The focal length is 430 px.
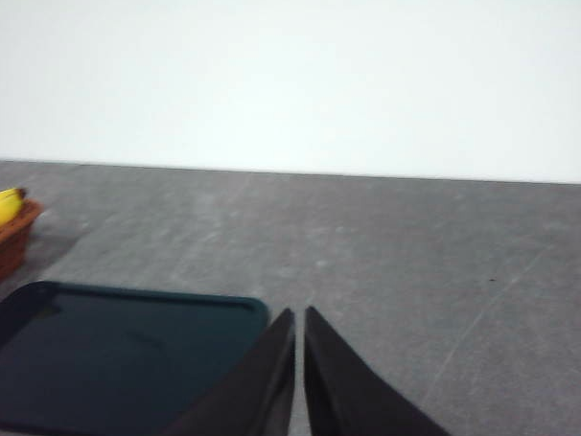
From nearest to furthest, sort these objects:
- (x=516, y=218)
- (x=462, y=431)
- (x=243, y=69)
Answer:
(x=462, y=431) → (x=516, y=218) → (x=243, y=69)

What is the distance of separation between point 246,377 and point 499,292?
1.407 ft

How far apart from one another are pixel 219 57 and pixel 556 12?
0.487 metres

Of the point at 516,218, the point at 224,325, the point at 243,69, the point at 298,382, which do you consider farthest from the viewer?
the point at 243,69

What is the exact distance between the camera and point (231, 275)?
48.4 cm

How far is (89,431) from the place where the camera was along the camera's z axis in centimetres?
30.8

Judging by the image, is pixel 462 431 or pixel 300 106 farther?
pixel 300 106

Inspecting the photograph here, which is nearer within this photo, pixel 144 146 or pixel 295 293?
pixel 295 293

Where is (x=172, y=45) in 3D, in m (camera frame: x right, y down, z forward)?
(-0.187, -0.273, 0.690)

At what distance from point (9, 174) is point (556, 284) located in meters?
0.851

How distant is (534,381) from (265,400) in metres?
0.347

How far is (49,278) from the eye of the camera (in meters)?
0.486

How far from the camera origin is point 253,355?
9.4 centimetres

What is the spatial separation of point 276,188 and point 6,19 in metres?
0.524

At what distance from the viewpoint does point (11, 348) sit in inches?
15.20

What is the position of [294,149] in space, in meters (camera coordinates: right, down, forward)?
(0.007, -0.116, 0.735)

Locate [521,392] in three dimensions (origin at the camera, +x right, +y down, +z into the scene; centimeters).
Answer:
(17.9, 13.6, 33.5)

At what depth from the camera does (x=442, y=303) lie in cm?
43.3

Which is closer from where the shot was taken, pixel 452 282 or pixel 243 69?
pixel 452 282

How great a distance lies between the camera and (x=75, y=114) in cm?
77.2

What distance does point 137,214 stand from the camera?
625mm

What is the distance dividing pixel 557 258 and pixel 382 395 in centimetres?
51.8

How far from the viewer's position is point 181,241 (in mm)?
552
